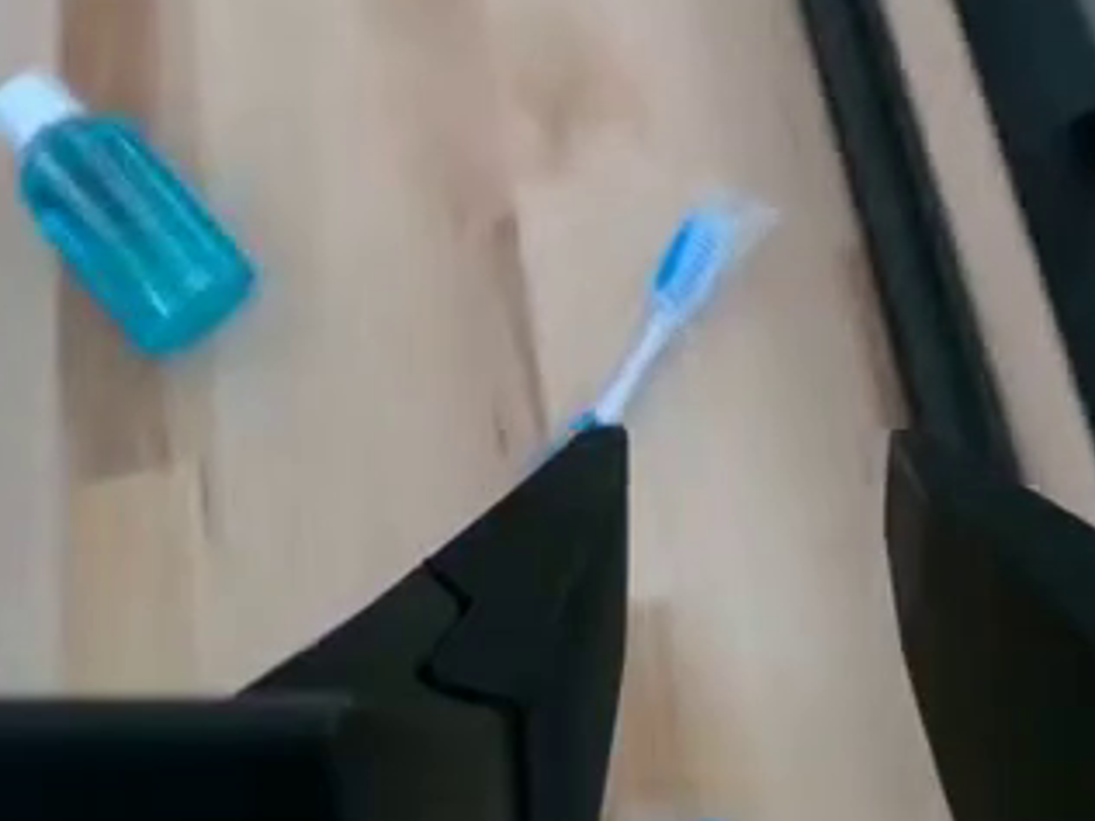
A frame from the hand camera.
How wide should I open the fingers to get around the small bottle? Answer: Approximately 37 millimetres.
I'd like to know the distance between the toothbrush @ (x=725, y=226) and the small bottle @ (x=154, y=258). Answer: Approximately 156 millimetres.
